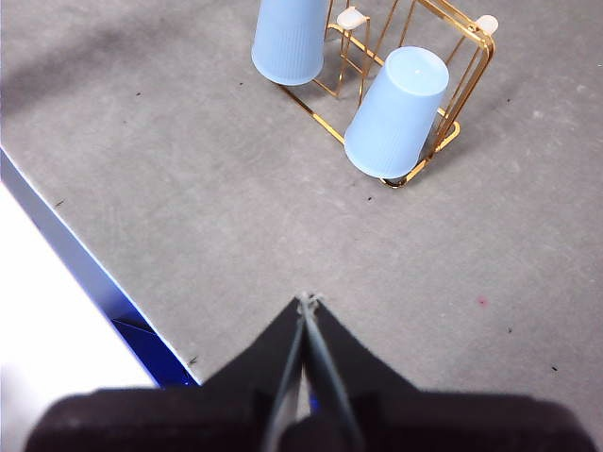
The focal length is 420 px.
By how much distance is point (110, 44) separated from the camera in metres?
0.532

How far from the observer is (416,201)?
47.6 centimetres

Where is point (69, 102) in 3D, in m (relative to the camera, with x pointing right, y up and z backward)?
(-0.266, 0.142, -0.495)

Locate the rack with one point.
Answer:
[469,72]

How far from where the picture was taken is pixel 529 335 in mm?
425

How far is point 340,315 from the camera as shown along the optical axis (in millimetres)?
422

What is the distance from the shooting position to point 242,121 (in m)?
0.502

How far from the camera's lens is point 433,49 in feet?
1.852

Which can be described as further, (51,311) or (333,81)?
(333,81)

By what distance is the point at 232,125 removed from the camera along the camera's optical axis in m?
0.499

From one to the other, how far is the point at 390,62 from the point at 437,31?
0.906ft

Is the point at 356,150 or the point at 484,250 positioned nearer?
the point at 356,150

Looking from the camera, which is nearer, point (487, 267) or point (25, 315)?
point (25, 315)

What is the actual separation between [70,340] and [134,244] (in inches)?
4.07

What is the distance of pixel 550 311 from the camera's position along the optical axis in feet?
1.427

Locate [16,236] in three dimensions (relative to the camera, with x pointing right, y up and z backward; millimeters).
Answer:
(-284, -10, -432)

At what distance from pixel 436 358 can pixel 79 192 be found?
1.313 feet

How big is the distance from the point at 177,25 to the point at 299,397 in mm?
486
